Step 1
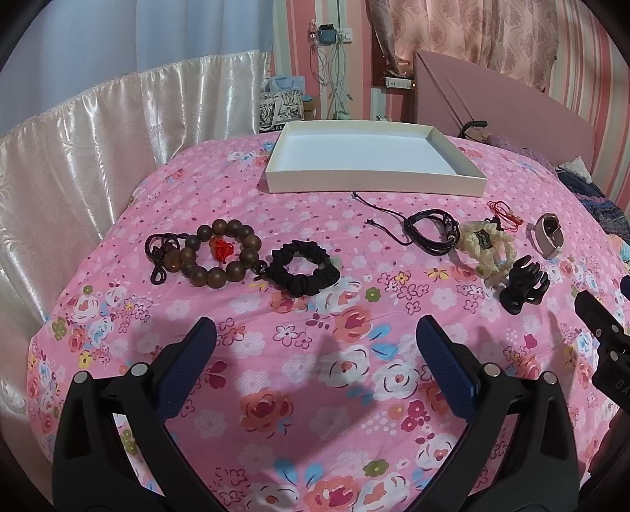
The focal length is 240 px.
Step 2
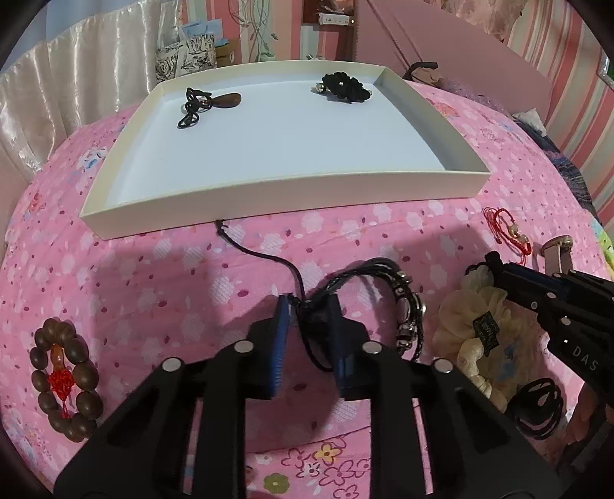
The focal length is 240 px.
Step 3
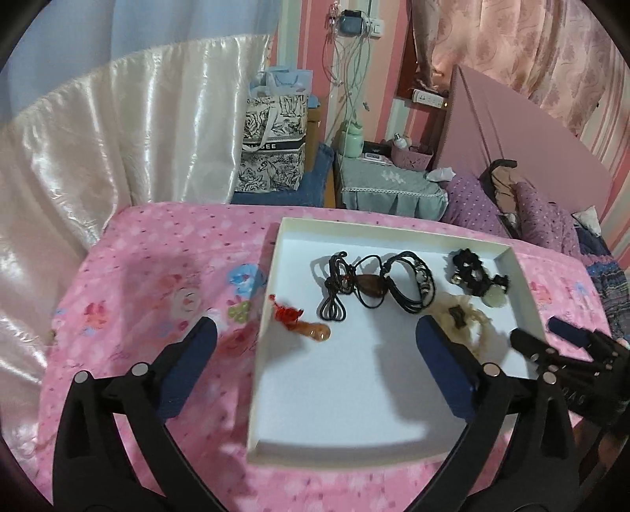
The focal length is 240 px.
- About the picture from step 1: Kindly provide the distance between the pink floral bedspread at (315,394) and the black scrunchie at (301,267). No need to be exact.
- That's roughly 0.12m.
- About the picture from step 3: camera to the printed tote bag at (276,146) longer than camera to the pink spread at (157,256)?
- Yes.
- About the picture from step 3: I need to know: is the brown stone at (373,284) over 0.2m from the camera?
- Yes.
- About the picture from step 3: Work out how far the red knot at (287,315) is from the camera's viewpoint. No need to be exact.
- Approximately 0.22m.
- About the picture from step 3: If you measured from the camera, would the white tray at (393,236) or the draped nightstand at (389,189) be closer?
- The white tray, I think.
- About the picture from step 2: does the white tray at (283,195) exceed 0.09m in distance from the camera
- Yes.
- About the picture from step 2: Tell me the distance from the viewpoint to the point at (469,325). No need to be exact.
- Maybe 0.11m.
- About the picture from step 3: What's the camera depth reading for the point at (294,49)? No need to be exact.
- It's roughly 0.78m from the lens.
